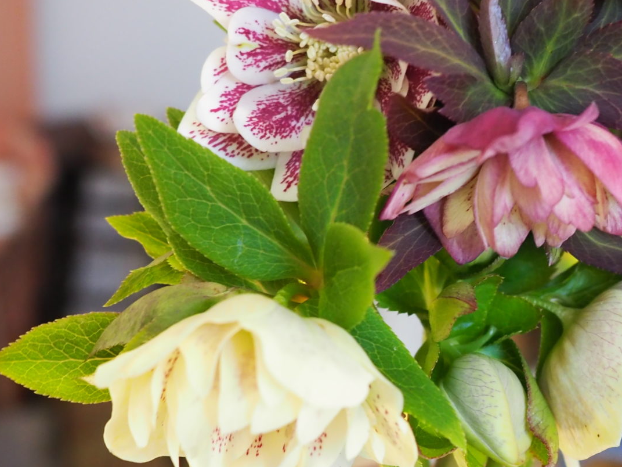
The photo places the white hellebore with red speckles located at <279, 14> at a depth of 14.8 in.
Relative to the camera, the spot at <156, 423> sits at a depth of 13.9 in.
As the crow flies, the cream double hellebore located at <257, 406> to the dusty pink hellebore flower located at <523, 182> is 2.8 in.
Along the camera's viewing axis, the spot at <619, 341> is 14.2 in out.
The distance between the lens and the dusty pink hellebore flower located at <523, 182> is 13.3 in.
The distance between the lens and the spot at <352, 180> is 13.6 in.
